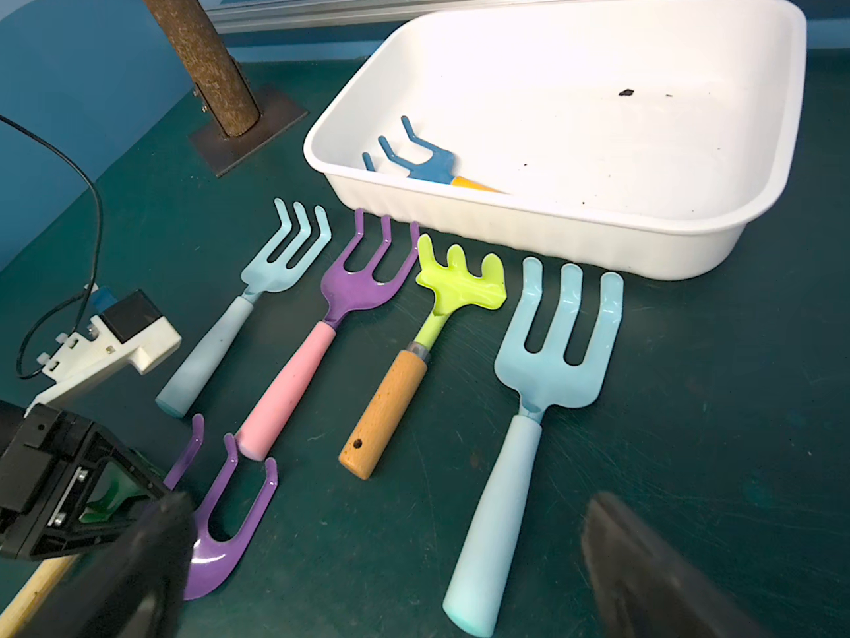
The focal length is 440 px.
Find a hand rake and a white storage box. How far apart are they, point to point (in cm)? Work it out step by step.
Hand rake: at (421, 163), depth ~ 46.7 cm
White storage box: at (706, 107), depth ~ 39.1 cm
Gap across the image ~ 24.6 cm
Depth gap = 46.7 - 39.1 = 7.6 cm
Distance = sqrt(gap across the image**2 + depth gap**2) = sqrt(24.6**2 + 7.6**2) = 25.7 cm
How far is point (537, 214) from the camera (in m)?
0.294
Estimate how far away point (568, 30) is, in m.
0.433
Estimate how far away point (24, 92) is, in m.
0.597
